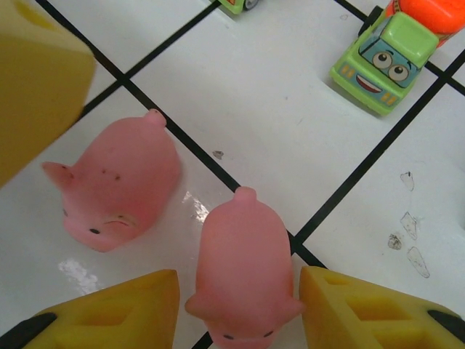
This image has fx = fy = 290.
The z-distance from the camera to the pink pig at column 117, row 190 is 0.087 m.
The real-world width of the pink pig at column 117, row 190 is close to 0.039 m.
